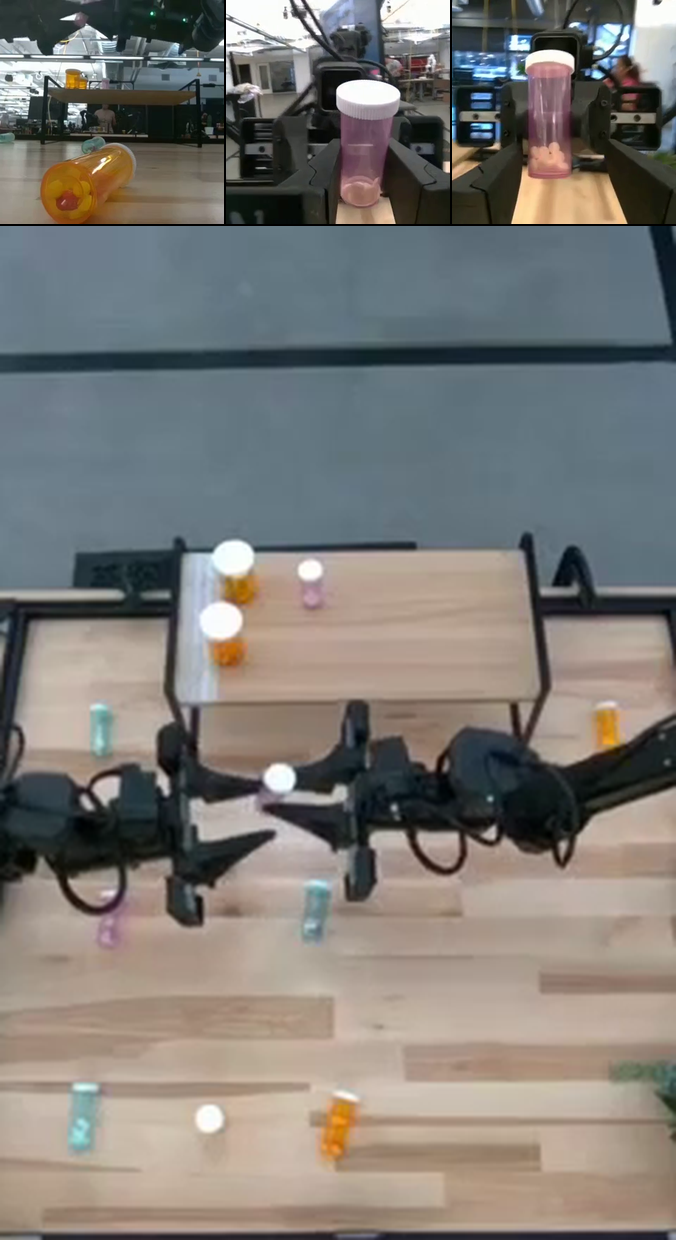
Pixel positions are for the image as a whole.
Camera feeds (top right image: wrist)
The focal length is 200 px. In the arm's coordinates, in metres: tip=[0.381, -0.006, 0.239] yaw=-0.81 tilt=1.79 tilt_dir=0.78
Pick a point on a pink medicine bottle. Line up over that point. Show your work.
Pink medicine bottle: pixel (549, 118)
Where the gripper would land: (563, 149)
Error right in the picture ≈ -0.009 m
Error up in the picture ≈ -0.012 m (measured parallel to the ground, though from here the point appears above the landing spot)
Picture right, in the arm's axes = (cos(yaw), sin(yaw)) = (cos(-0.81), sin(-0.81)) = (0.689, -0.724)
Picture up, in the arm's axes = (-sin(yaw), cos(yaw)) = (0.724, 0.689)
Move = error right × picture right + error up × picture up = -0.009 × (0.689, -0.724) + (-0.012) × (0.724, 0.689) = (-0.015, -0.002) m
Goal = tip + move = (0.381, -0.006) + (-0.015, -0.002) = (0.366, -0.008) m
Distance to move = √((-0.015)² + (-0.002)²) = 0.015 m
Lined up before moving (within 0.02 m)? 0.015 < 0.02, so yes
